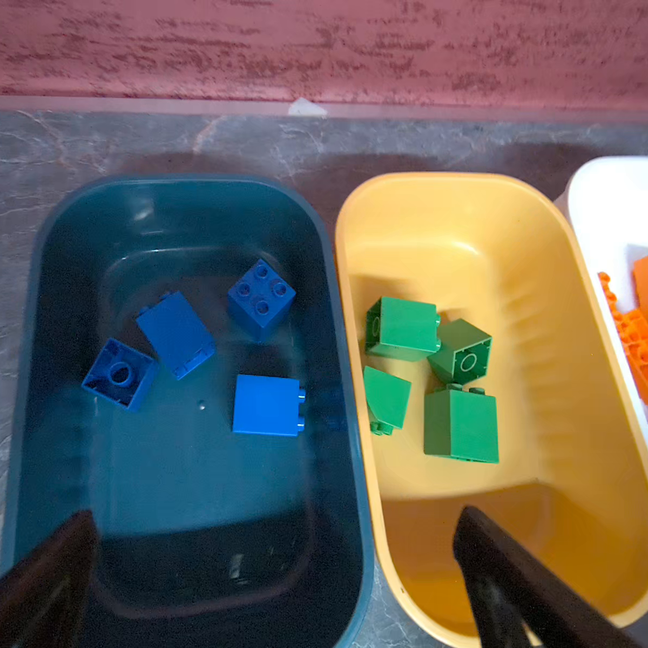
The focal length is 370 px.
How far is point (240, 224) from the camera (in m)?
0.255
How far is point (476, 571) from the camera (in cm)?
8.5
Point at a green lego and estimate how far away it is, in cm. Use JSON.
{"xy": [460, 433], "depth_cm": 22.6}
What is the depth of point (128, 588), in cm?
20.9
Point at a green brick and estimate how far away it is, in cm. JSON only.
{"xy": [388, 390], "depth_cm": 22.9}
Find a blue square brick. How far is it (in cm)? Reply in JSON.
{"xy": [122, 374], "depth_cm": 22.7}
